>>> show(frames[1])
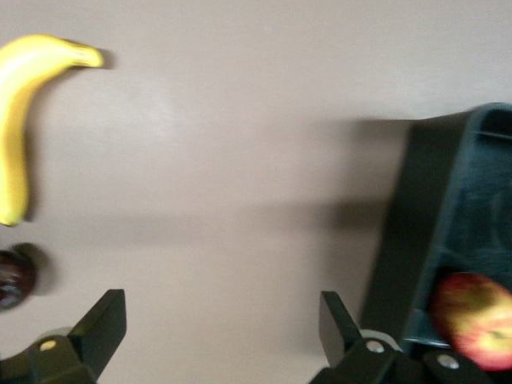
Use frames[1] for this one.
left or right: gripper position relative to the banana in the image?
right
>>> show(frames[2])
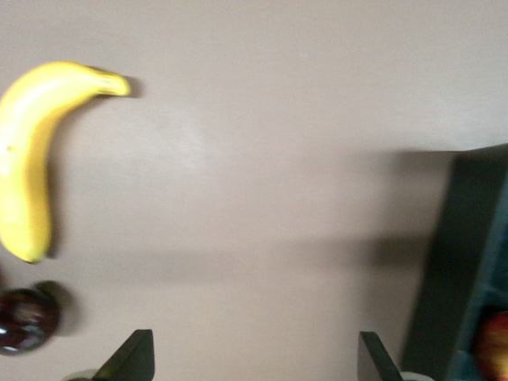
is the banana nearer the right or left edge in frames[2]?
left
